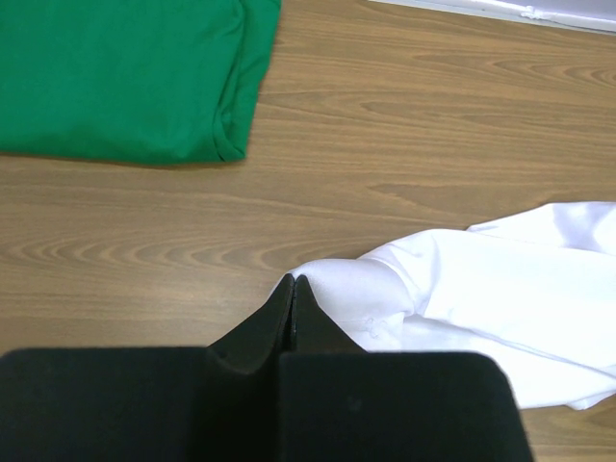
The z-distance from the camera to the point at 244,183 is 365 mm.
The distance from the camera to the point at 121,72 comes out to 344 mm.
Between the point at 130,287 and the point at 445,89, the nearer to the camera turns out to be the point at 130,287.
